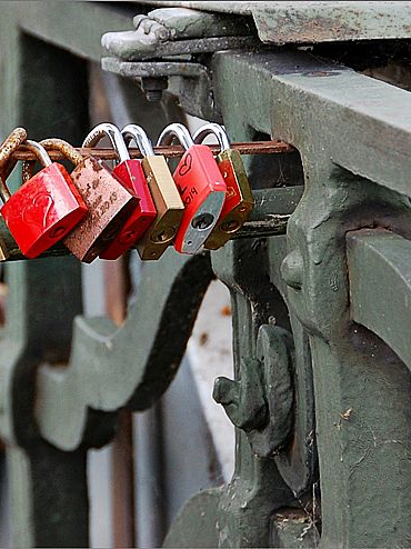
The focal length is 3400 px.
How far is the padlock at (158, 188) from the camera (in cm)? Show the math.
Edge pixels: (137, 125), (154, 260)
True size ≈ 7.1 cm
Size in pixels = √((154 - 137)² + (260 - 125)²) = 136 px
Depth = focal length × true size / size in pixels = 3400 × 7.1 / 136 = 177.5 cm
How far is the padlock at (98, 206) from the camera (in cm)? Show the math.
Edge pixels: (61, 139), (89, 263)
True size ≈ 6.6 cm
Size in pixels = √((89 - 61)² + (263 - 139)²) = 127 px
Depth = focal length × true size / size in pixels = 3400 × 6.6 / 127 = 176.7 cm
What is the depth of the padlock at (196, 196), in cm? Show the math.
Edge pixels: (176, 122), (196, 254)
True size ≈ 6.9 cm
Size in pixels = √((196 - 176)² + (254 - 122)²) = 134 px
Depth = focal length × true size / size in pixels = 3400 × 6.9 / 134 = 175.1 cm
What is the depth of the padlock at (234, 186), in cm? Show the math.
Edge pixels: (207, 123), (221, 248)
True size ≈ 6.5 cm
Size in pixels = √((221 - 207)² + (248 - 123)²) = 126 px
Depth = focal length × true size / size in pixels = 3400 × 6.5 / 126 = 175.4 cm
